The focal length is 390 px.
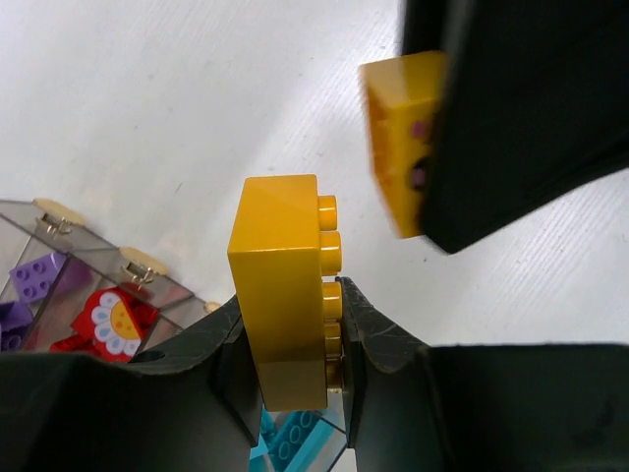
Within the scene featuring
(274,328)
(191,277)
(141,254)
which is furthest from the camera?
(191,277)

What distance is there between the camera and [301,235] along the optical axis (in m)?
0.081

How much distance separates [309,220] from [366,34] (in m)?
0.282

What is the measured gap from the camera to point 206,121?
0.324 metres

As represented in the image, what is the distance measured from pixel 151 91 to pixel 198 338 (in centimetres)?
30.6

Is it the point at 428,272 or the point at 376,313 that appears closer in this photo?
the point at 376,313

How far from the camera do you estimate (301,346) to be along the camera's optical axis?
0.098 metres

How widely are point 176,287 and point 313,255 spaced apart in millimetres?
271

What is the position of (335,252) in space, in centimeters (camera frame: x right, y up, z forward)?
(0.4, -0.2, 8.4)

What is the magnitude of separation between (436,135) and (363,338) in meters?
0.045

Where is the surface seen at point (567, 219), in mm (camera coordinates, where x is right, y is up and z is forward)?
(200, 17, 304)

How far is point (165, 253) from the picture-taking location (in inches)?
13.03

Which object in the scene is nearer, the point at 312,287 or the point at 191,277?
the point at 312,287

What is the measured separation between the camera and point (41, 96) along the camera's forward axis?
33.5cm

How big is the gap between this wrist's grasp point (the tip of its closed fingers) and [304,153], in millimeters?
191

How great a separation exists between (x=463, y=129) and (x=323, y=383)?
0.078 metres

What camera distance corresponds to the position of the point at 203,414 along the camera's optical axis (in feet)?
0.207

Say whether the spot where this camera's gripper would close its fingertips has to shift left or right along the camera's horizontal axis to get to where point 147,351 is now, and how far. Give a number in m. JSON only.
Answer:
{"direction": "left", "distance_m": 0.028}

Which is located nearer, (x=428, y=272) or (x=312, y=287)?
(x=312, y=287)

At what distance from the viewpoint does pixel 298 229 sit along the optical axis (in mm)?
82

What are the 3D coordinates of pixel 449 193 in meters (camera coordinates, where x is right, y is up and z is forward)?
(0.025, 0.009, 0.072)

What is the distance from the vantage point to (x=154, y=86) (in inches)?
12.85

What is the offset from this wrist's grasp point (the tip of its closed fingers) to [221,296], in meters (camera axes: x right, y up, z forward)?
(-0.076, -0.031, 0.179)

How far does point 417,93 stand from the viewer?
68mm

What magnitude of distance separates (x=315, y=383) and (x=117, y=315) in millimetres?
247

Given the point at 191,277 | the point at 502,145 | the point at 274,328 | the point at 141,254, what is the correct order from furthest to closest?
the point at 191,277, the point at 141,254, the point at 274,328, the point at 502,145

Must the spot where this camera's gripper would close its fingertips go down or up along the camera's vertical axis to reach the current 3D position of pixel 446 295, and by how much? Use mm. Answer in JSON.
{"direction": "down", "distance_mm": 28}
